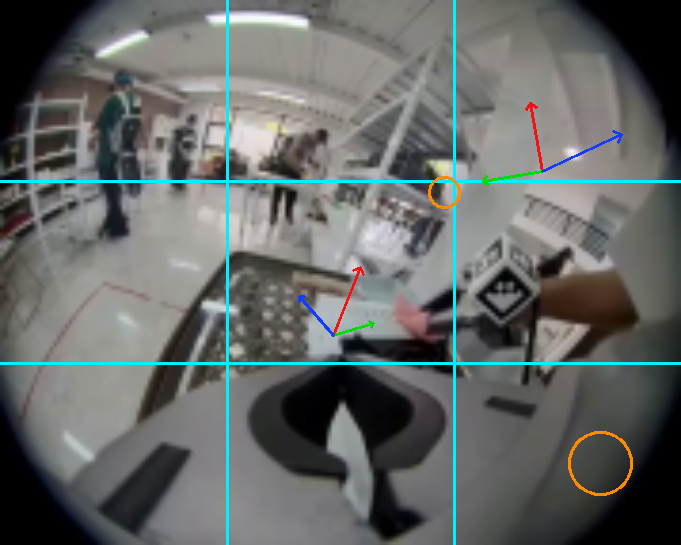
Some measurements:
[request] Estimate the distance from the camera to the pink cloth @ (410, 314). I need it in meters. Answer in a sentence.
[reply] The estimated depth of the pink cloth @ (410, 314) from the camera is 0.269 m.
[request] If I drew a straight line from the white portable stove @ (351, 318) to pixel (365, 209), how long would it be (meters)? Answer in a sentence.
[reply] The real-world distance between the white portable stove @ (351, 318) and pixel (365, 209) is approximately 0.585 m.
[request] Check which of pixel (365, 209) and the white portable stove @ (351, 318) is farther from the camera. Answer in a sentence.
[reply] In terms of distance to the camera, between pixel (365, 209) and the white portable stove @ (351, 318) the larger belongs to pixel (365, 209).
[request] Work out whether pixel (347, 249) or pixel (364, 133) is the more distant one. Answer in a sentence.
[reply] Of the pair pixel (347, 249) and pixel (364, 133), the one farther out is pixel (364, 133).
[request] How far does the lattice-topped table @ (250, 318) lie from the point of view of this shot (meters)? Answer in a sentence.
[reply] The distance between the lens and the lattice-topped table @ (250, 318) is 0.275 m.
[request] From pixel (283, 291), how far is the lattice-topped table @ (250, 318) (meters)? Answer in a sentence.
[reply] Going straight from pixel (283, 291) to the lattice-topped table @ (250, 318) covers 0.112 m.
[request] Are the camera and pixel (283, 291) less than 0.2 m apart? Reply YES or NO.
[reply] NO
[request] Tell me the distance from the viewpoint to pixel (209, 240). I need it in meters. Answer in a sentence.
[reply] The z-distance from the camera to pixel (209, 240) is 1.455 m.
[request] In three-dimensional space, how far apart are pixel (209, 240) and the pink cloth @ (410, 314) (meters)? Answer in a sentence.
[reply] Measured in 3D, the distance from pixel (209, 240) to the pink cloth @ (410, 314) is 2.018 m.
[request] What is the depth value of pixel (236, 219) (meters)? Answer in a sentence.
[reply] The z-distance from the camera to pixel (236, 219) is 2.070 m.
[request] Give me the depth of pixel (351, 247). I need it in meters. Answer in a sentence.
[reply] Pixel (351, 247) lies at roughly 0.778 m from the camera.
